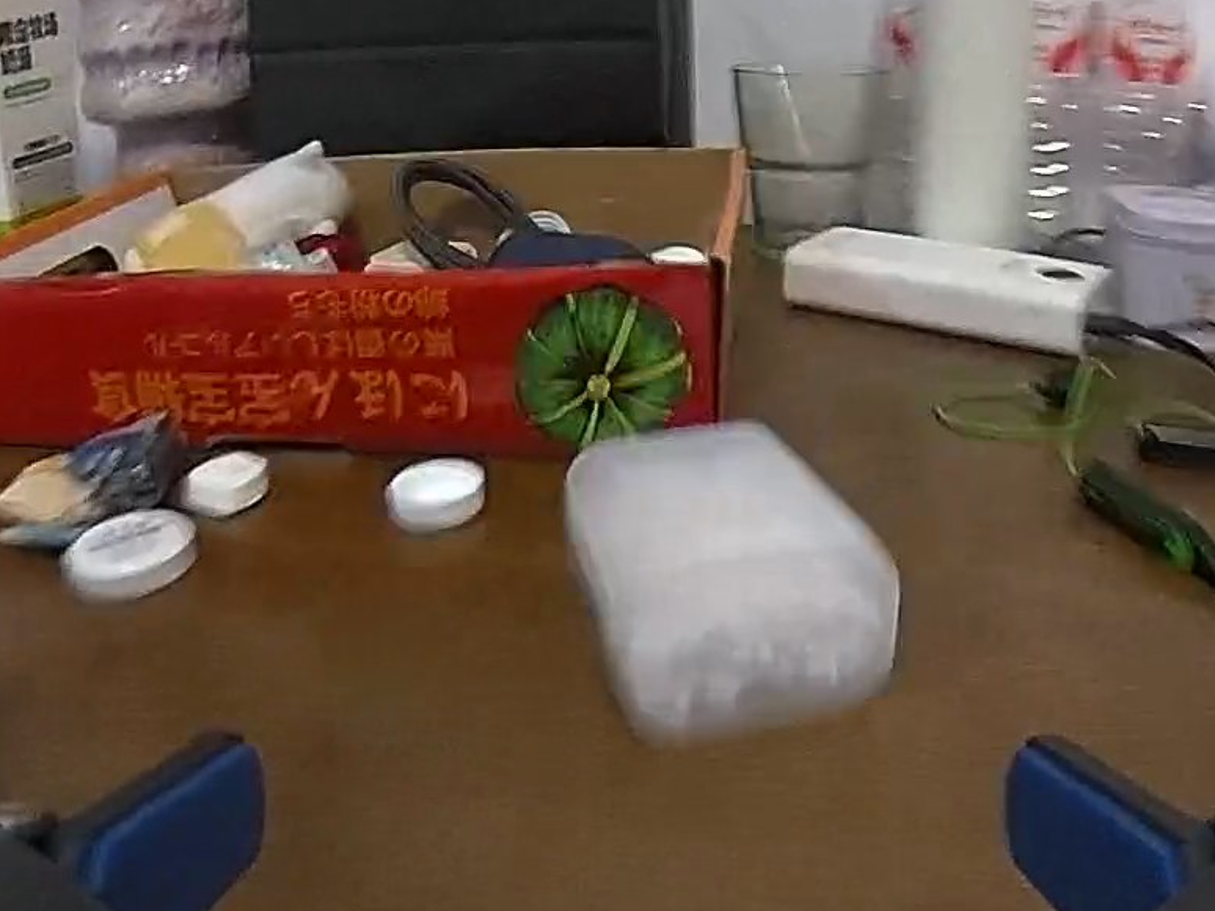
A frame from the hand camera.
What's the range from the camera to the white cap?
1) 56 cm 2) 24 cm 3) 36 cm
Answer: 3
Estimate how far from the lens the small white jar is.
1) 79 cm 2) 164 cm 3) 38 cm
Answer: 3
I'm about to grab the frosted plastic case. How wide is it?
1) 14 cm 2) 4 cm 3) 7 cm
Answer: 3
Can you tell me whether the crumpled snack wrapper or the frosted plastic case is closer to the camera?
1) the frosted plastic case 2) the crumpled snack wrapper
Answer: 1
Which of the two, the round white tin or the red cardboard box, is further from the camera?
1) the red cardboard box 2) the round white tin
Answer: 1
